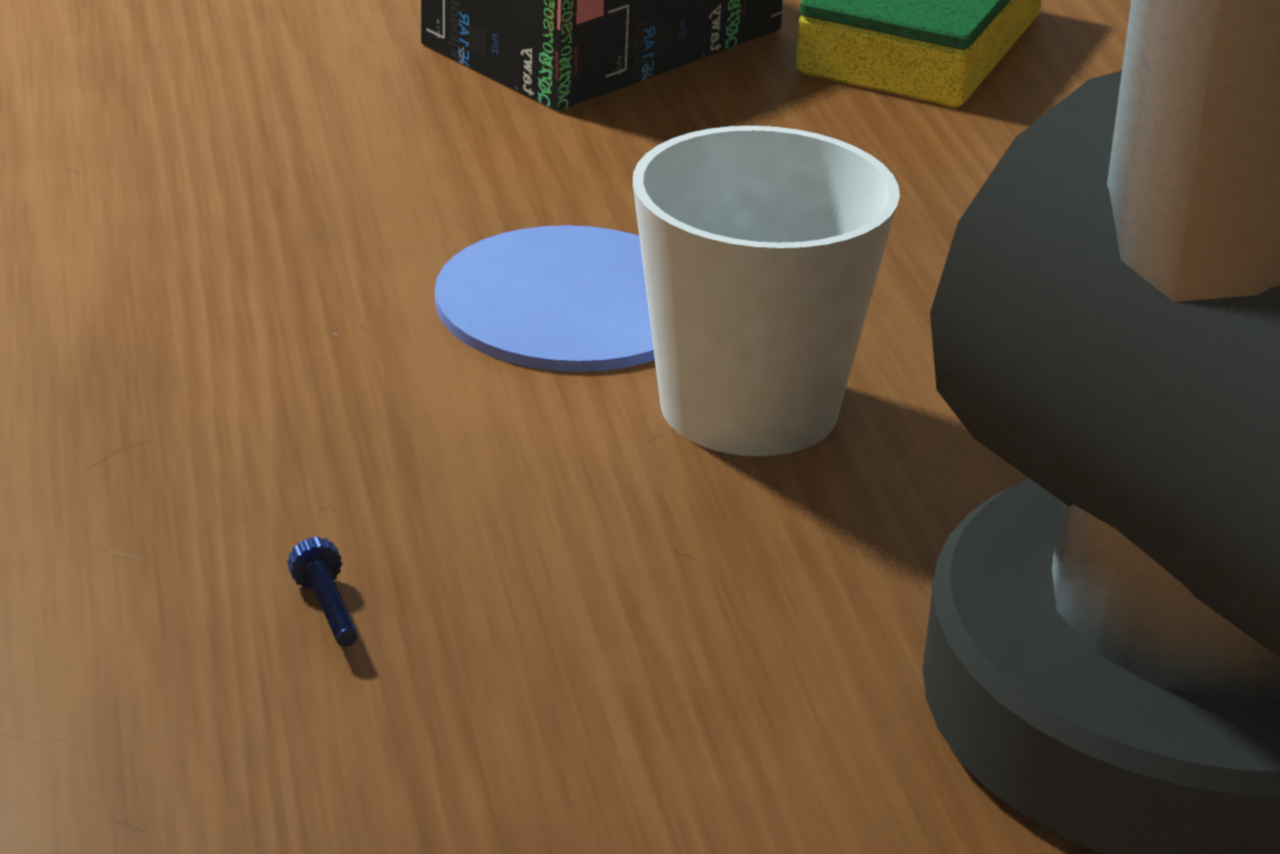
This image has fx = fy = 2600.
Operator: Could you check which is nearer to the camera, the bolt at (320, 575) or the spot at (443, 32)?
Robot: Out of the bolt at (320, 575) and the spot at (443, 32), closest to the camera is the bolt at (320, 575).
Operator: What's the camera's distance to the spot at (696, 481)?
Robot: Along the camera's viewing axis, the spot at (696, 481) is 76.6 centimeters out.
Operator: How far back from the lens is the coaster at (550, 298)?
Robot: The distance between the camera and the coaster at (550, 298) comes out to 84.7 centimeters.
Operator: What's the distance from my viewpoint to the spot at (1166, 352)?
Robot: From where the picture was taken, the spot at (1166, 352) is about 58.2 centimeters away.
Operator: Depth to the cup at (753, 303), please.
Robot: Measured from the camera, the cup at (753, 303) is 74.2 centimeters away.
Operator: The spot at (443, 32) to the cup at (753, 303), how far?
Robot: The real-world distance between the spot at (443, 32) and the cup at (753, 303) is approximately 31.1 centimeters.
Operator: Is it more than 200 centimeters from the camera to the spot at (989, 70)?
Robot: nope
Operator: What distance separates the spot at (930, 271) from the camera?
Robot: The estimated depth of the spot at (930, 271) from the camera is 88.2 centimeters.
